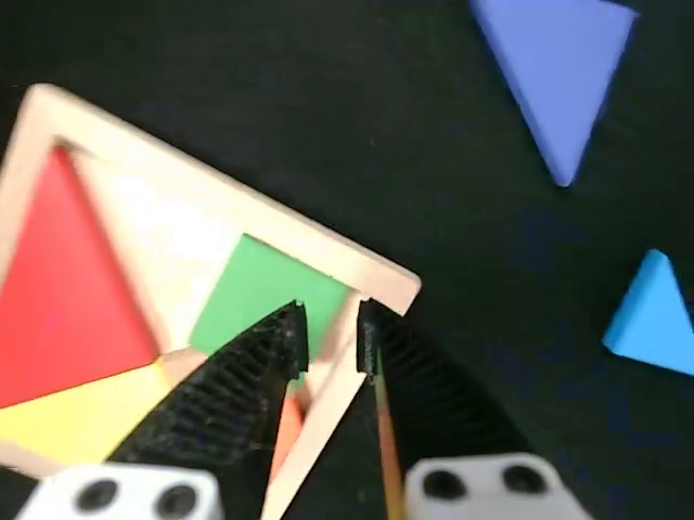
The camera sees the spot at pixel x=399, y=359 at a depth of 10.9 cm.
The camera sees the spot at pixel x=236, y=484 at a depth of 8.0 cm.
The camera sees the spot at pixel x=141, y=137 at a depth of 14.1 cm.
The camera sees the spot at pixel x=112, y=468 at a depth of 7.7 cm.
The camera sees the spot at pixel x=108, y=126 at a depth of 14.0 cm.
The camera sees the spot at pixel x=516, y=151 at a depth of 14.9 cm.
